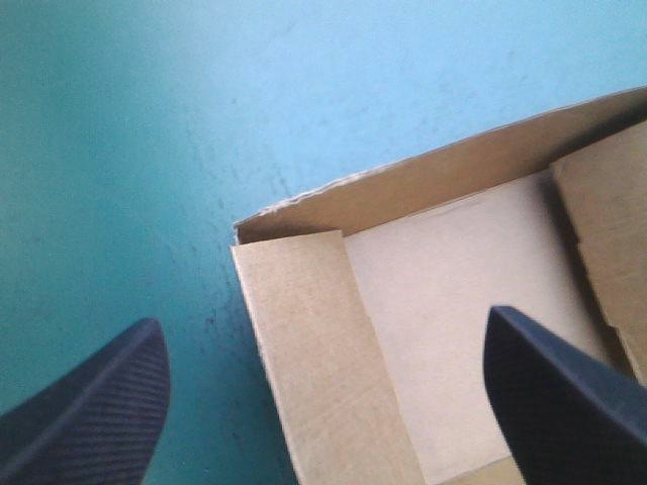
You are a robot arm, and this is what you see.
Say whether the arm needs to shift left or right to align with the box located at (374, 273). Return JSON.
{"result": "right"}

How far past the fingertips, in the pointing direction, is the box in cm? Return JSON.
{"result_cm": 23}

